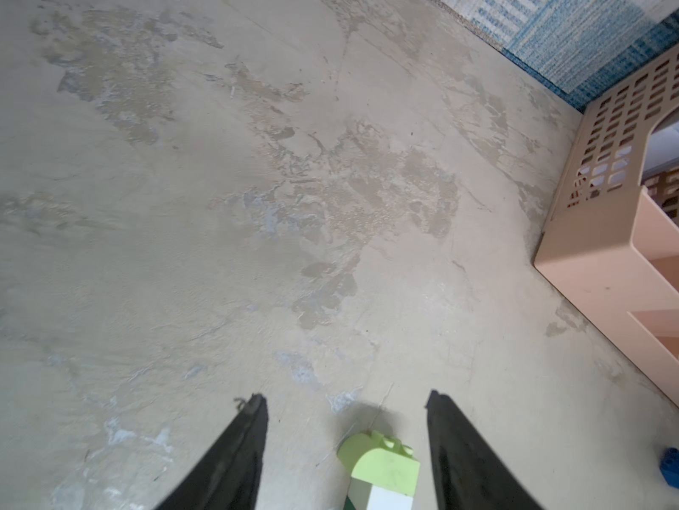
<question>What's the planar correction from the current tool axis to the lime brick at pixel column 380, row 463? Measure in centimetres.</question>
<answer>1.8 centimetres right; 11.2 centimetres down</answer>
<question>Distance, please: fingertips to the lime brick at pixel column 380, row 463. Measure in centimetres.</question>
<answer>About 12.1 centimetres</answer>
